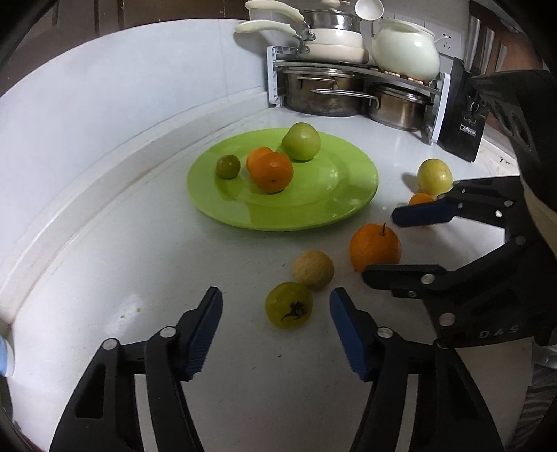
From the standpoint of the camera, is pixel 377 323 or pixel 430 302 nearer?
pixel 430 302

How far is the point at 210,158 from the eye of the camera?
0.843 ft

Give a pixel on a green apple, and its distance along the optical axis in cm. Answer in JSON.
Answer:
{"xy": [301, 142], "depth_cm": 23.5}

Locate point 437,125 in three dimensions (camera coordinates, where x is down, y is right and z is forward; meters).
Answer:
(-0.221, 0.322, 0.292)

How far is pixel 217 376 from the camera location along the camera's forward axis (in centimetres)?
11.0

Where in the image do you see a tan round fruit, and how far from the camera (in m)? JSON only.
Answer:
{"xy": [313, 269], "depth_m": 0.137}

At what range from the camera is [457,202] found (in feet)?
0.38

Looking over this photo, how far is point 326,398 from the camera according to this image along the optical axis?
0.10 metres

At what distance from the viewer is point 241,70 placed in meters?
0.36

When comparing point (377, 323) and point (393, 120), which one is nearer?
point (377, 323)

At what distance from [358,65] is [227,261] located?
470mm

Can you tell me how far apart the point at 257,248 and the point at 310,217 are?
5.2 centimetres

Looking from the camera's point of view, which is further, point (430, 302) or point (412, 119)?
point (412, 119)

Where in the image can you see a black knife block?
(462,117)

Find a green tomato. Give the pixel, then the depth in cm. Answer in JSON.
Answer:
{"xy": [289, 309], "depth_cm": 11.6}

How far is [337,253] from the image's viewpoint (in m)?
0.17

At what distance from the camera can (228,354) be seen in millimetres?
120

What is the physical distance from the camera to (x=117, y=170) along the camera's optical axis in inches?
9.34

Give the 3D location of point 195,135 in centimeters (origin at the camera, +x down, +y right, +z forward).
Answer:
(-18.4, -14.7, 34.0)

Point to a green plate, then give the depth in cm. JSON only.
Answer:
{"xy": [313, 205], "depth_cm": 19.5}

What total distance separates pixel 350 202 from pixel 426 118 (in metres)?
0.42

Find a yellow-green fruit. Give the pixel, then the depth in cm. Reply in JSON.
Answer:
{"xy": [433, 177], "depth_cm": 19.2}

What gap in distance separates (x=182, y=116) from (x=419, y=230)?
39.3 centimetres
